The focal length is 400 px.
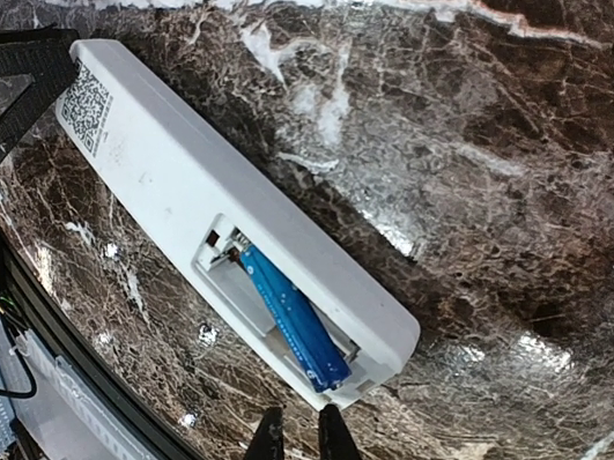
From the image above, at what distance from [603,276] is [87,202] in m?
0.20

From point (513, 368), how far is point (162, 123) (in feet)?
0.39

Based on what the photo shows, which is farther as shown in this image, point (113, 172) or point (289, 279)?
point (113, 172)

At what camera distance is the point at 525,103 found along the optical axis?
0.08 m

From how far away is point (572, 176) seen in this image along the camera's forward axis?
0.08 meters

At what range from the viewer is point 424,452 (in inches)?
4.71

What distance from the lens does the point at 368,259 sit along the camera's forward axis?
0.11m

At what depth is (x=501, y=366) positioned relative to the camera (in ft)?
0.32

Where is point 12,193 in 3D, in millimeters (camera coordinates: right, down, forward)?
(-203, -24, 220)

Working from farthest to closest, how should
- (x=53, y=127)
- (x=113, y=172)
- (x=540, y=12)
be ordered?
(x=53, y=127) → (x=113, y=172) → (x=540, y=12)

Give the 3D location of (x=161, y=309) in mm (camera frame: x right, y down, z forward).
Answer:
(-64, 35, 163)

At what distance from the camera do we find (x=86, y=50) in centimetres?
10.9

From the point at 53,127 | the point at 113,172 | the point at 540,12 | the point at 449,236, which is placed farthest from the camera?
the point at 53,127

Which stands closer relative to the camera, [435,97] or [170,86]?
[435,97]

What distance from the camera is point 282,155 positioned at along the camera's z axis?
111mm

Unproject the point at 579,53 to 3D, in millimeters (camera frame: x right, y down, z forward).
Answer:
(60, -38, 67)

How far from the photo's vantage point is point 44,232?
0.676 ft

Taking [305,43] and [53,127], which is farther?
[53,127]

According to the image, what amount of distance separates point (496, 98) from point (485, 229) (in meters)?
0.03

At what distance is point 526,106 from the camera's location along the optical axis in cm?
7.7

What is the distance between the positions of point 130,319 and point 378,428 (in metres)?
0.13

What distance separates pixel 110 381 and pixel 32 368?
17.6cm

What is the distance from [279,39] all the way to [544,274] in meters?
0.09
